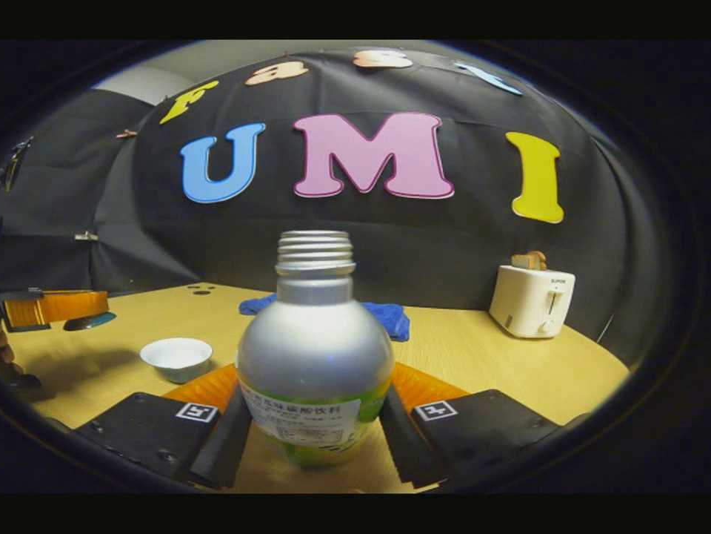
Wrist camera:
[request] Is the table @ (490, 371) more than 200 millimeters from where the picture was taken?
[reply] Yes
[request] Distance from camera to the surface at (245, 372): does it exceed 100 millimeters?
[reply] No
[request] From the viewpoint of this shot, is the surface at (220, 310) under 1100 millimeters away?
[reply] Yes
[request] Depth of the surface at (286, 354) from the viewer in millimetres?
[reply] ~72 millimeters
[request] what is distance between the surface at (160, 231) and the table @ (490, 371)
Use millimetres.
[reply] ~1030 millimeters
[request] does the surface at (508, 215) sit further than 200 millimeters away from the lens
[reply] Yes
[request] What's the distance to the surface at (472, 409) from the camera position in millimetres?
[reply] ~69 millimeters
